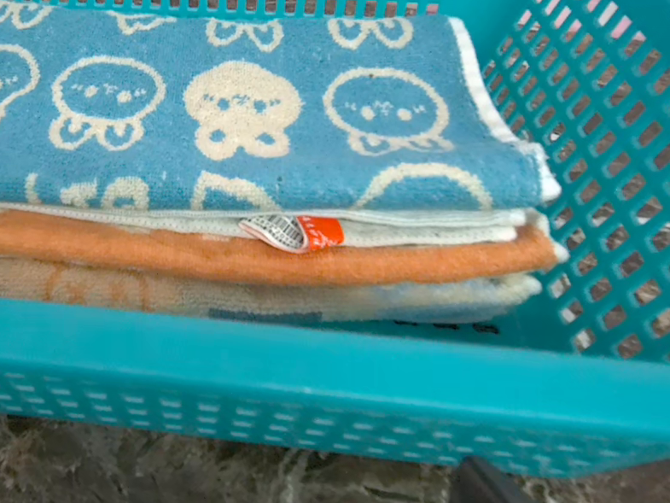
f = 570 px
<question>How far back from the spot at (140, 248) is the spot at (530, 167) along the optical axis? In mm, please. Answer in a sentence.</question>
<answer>The spot at (530, 167) is farther by 29 mm.</answer>
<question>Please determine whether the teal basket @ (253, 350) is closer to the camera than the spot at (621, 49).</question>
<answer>Yep</answer>
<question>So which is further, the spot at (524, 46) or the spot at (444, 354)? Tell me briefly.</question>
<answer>Farther: the spot at (524, 46)</answer>
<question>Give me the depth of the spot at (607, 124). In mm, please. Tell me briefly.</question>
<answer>240 mm.</answer>
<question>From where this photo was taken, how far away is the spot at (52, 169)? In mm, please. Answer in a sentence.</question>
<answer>The depth is 181 mm.</answer>
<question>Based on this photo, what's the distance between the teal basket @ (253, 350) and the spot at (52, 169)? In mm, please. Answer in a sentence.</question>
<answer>I'd say 110 mm.</answer>
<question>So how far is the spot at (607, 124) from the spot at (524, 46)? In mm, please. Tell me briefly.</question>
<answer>Somewhere around 66 mm.</answer>
